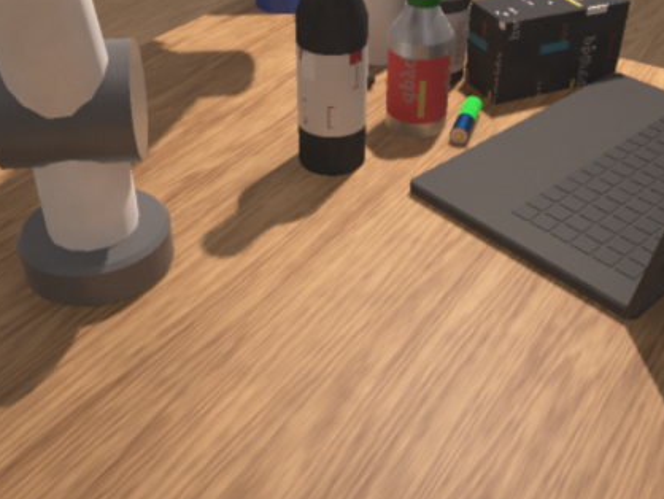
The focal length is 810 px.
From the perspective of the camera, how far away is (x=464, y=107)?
77.3 centimetres

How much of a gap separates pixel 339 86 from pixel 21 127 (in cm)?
25.6

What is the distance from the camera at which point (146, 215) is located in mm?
607

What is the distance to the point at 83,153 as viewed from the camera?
0.52m

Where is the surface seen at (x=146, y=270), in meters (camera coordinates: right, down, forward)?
(-0.130, 0.014, 0.583)

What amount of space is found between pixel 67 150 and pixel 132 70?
64mm

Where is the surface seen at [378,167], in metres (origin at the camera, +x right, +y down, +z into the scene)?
(0.042, -0.074, 0.721)

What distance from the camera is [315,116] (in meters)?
0.68

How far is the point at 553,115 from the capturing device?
772 millimetres

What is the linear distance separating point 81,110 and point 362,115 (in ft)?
0.86

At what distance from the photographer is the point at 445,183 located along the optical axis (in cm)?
68.0

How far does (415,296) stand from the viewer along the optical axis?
0.59 meters

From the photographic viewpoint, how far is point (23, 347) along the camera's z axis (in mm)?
552
